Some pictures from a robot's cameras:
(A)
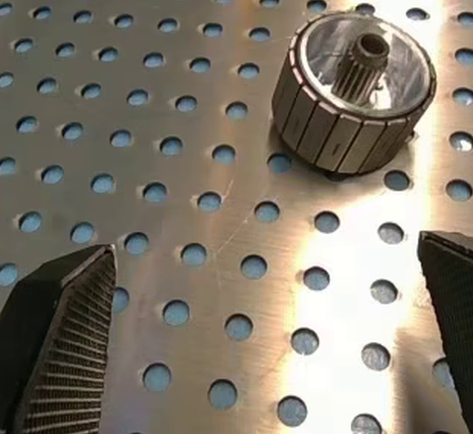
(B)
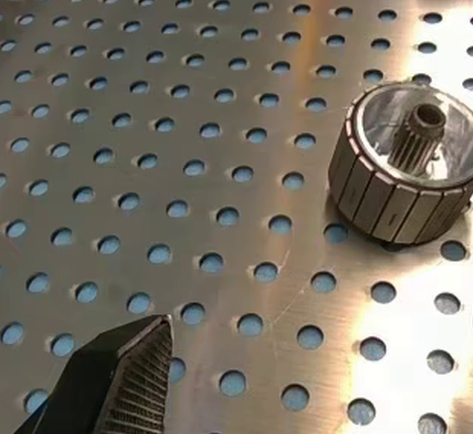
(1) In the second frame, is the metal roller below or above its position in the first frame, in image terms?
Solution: below
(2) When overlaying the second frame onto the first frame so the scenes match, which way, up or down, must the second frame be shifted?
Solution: up
